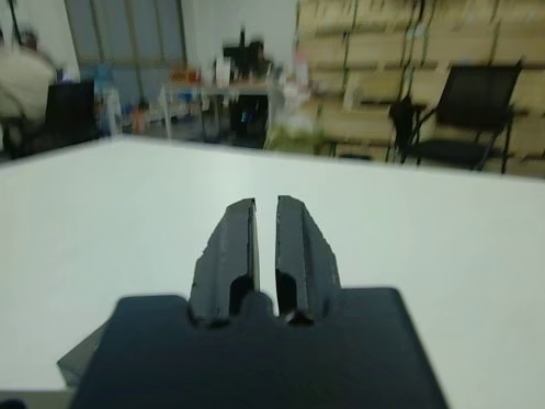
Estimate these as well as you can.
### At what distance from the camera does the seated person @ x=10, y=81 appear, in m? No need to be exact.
About 1.77 metres.

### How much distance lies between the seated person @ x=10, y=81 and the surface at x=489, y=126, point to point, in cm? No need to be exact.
Estimated: 278 centimetres.

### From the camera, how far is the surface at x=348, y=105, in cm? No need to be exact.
Somewhere near 278 centimetres.

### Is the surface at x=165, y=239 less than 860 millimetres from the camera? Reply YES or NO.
YES

